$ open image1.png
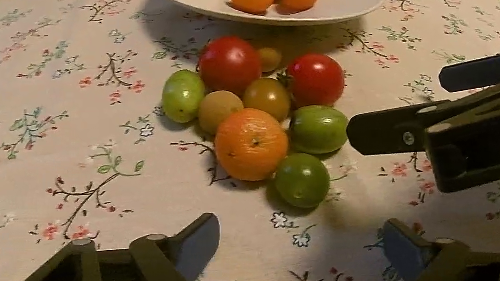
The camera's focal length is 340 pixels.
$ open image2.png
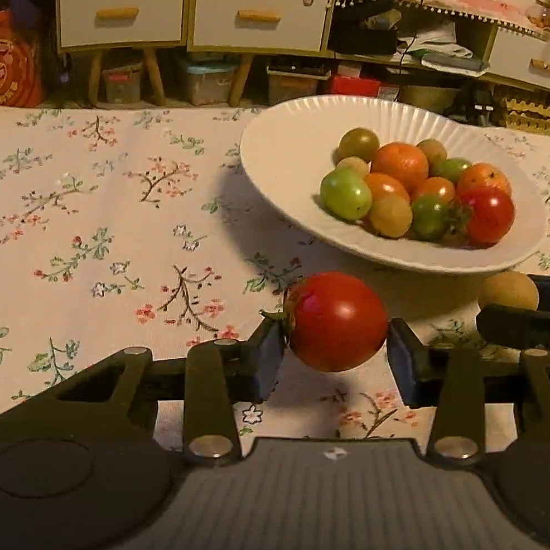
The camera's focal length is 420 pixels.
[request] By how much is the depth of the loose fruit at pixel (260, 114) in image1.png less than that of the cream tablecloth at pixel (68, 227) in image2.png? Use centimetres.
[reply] 5.0
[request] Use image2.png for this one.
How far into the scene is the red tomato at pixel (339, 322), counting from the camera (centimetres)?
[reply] 13.7
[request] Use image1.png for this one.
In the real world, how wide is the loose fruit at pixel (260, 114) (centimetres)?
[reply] 3.6
